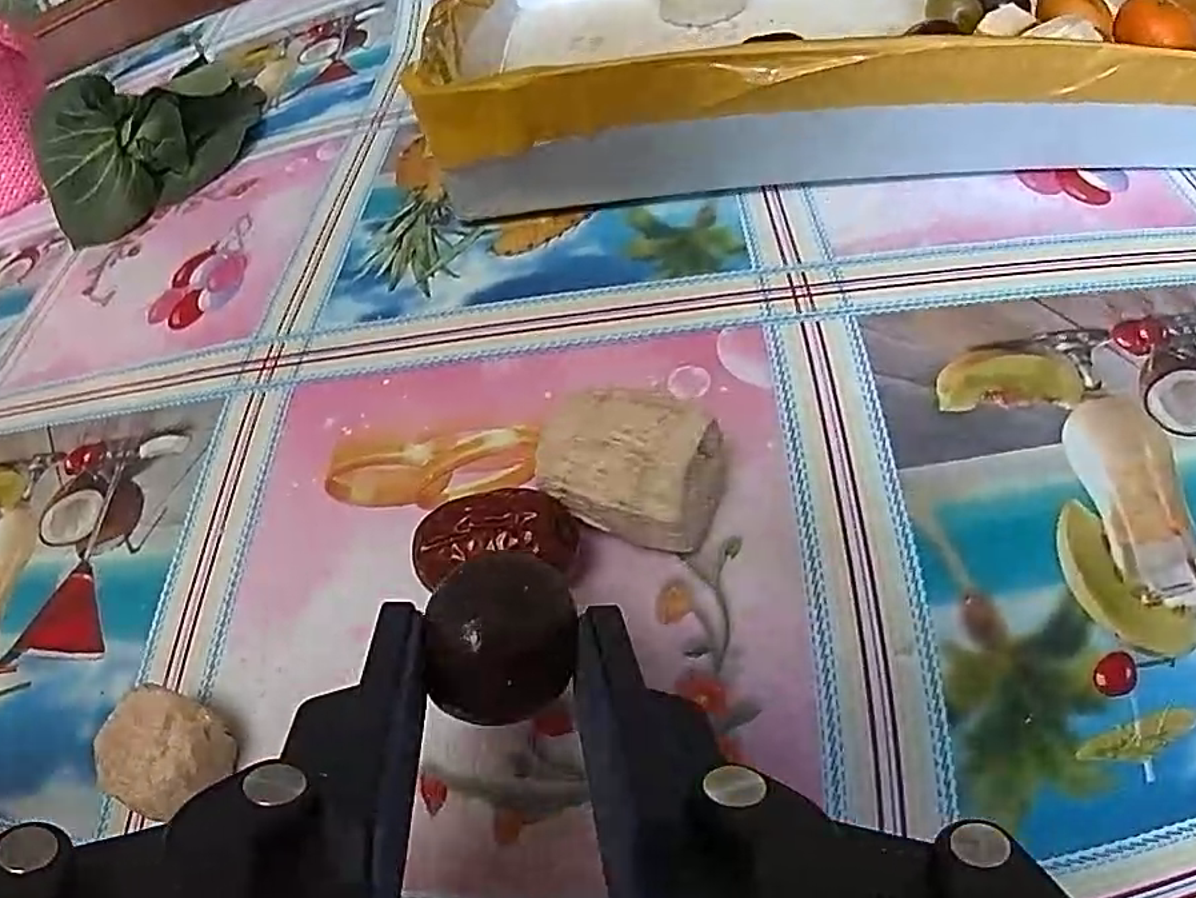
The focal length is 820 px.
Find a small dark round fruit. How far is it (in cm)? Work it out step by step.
Pixel: (499, 653)
Endpoints: (500, 551), (500, 727)
Size in the image = 727 − 551 = 176 px
True size ≈ 2.6 cm
Distance from the camera = focal length × true size ÷ size in the image = 820 × 2.6 ÷ 176 = 12.1 cm
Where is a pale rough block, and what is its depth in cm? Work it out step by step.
Pixel: (638, 465)
Endpoints: (610, 534), (654, 388)
Size in the image = √((654 − 610)² + (534 − 388)²) = 152 px
True size ≈ 2.9 cm
Distance from the camera = focal length × true size ÷ size in the image = 820 × 2.9 ÷ 152 = 15.6 cm
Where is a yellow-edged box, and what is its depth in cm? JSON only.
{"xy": [851, 102], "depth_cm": 19.1}
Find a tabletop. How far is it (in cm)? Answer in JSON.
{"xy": [900, 239], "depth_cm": 19.6}
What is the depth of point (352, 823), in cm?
7.5
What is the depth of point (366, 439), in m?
0.200
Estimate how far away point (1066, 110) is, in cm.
17.7
